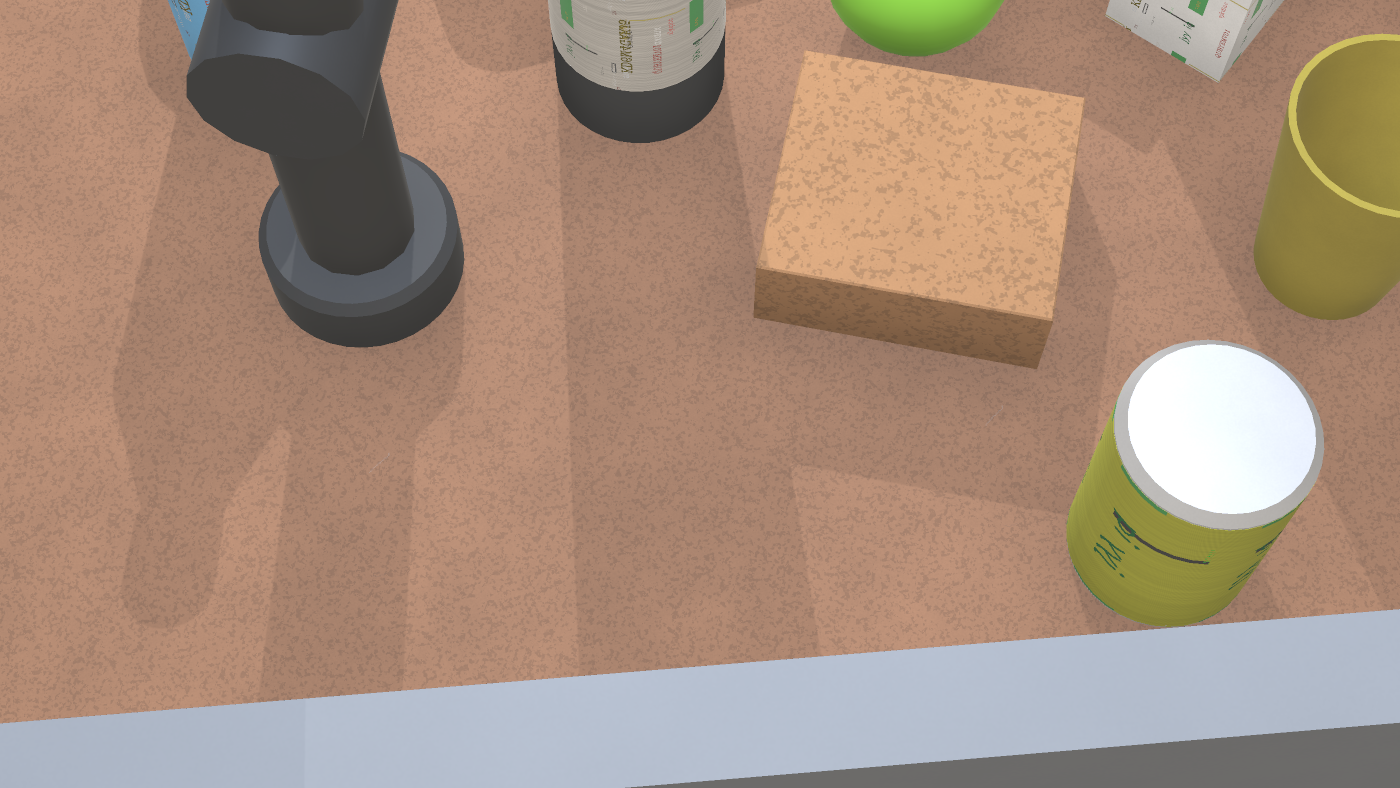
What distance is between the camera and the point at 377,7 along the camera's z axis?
2.275 ft

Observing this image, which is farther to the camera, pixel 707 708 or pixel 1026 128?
pixel 1026 128

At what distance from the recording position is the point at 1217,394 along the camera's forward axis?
706 mm

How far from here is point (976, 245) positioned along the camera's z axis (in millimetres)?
809

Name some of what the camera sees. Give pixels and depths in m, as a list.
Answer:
- cup [1359,151]: 0.835 m

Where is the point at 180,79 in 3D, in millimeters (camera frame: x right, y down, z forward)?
(-234, -142, 897)

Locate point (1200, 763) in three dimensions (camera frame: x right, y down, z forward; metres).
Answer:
(0.088, 0.065, 0.350)

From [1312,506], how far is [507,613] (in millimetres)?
328

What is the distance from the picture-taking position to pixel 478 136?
0.88m

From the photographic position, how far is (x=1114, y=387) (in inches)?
32.68

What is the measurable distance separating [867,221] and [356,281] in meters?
0.21

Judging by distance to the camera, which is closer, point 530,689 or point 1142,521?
point 530,689

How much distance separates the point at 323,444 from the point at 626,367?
0.423ft

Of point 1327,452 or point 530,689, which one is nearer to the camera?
point 530,689

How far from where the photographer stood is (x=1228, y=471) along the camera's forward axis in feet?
2.27

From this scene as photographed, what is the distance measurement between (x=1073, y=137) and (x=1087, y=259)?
56mm

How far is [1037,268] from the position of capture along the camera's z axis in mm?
804

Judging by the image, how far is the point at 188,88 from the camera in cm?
68.5
